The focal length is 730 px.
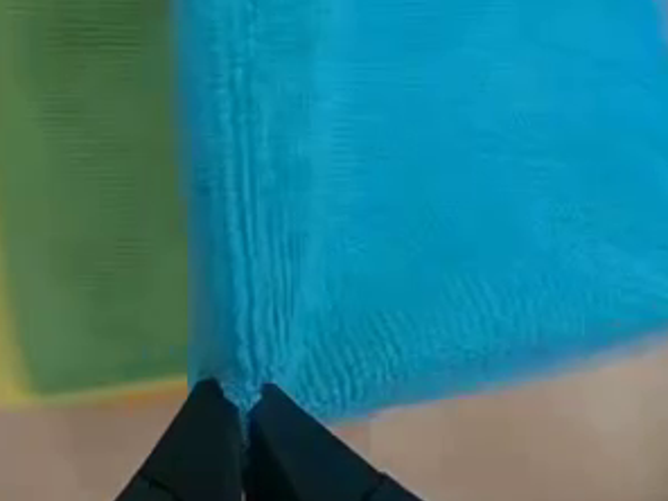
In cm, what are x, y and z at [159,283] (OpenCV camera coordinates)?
(-5.0, 0.9, 20.5)

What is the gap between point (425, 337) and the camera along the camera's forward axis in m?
0.219

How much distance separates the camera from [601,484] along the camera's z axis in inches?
10.38

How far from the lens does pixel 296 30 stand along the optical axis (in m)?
0.203

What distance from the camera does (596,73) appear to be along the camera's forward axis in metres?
0.249

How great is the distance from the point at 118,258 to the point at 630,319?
0.162 meters

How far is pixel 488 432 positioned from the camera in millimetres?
252

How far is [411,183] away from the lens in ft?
0.721

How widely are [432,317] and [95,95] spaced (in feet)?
0.376

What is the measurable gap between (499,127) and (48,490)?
0.175 metres

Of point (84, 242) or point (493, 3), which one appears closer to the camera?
point (84, 242)

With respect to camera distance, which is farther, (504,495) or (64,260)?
(504,495)

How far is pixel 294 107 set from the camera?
20.2 centimetres

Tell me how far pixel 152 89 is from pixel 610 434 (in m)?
0.188

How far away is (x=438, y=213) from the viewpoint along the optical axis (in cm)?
22.3

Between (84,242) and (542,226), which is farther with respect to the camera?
(542,226)

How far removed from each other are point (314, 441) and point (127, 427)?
146mm

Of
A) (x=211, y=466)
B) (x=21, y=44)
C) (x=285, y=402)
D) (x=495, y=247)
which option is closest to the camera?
(x=211, y=466)

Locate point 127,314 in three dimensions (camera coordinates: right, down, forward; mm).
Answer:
(-59, 18, 203)

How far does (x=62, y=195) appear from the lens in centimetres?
19.7

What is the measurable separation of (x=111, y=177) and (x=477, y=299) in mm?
112

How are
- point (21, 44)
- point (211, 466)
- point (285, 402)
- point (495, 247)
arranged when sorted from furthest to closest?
point (495, 247), point (21, 44), point (285, 402), point (211, 466)

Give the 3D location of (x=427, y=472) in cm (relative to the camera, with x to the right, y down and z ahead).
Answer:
(2.9, 7.3, 24.6)
